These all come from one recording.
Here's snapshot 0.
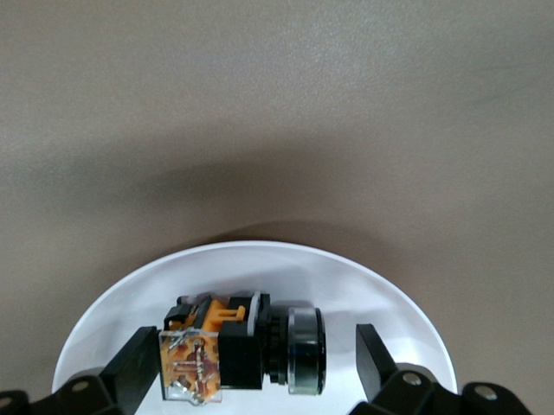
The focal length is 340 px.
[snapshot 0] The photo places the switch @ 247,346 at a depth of 131 millimetres.
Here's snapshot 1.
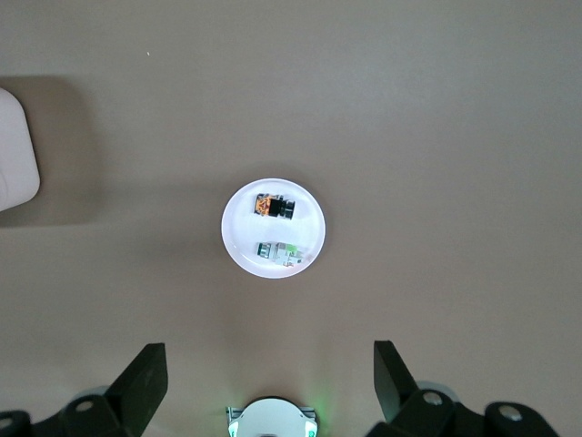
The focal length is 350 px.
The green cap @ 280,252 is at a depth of 628 millimetres.
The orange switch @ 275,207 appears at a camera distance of 626 millimetres.
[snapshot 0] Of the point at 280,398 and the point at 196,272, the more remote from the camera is the point at 280,398.
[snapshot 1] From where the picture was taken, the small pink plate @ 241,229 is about 638 millimetres away.
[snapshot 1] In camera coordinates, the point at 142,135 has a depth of 608 millimetres.
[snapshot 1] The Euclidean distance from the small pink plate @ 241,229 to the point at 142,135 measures 235 millimetres.
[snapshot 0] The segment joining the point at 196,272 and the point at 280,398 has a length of 81 millimetres.
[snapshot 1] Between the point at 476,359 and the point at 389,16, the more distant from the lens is the point at 476,359.
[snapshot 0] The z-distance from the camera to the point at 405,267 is 156 millimetres.
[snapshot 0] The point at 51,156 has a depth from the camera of 139 millimetres.
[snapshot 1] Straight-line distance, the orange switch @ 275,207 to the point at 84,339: 486 millimetres.
